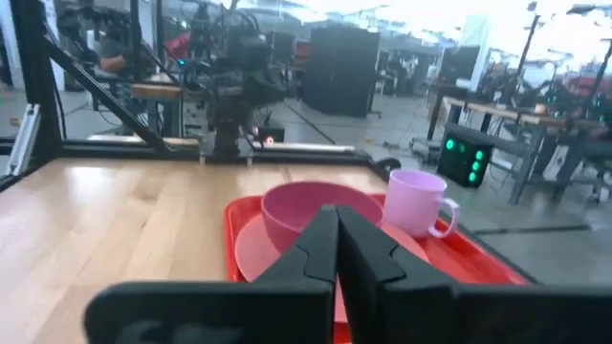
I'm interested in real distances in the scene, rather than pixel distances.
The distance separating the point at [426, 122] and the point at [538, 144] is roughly two hundred two centimetres.
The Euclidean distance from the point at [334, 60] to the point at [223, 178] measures four hundred sixty-seven centimetres.
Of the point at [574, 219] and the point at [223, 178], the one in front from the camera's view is the point at [223, 178].
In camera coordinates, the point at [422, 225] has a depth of forty-seven centimetres.
